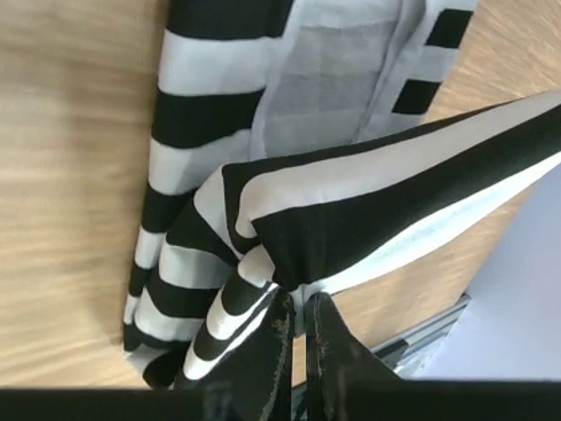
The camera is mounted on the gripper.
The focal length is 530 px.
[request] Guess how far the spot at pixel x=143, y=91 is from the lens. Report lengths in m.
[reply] around 0.18 m
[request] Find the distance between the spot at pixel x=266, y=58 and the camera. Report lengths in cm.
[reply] around 19 cm
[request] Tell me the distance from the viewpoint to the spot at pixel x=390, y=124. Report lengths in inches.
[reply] around 11 in
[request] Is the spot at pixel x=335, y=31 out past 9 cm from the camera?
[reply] yes
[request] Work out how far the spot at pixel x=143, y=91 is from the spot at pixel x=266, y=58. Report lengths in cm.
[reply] around 4 cm
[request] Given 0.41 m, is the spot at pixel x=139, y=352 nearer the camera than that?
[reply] yes
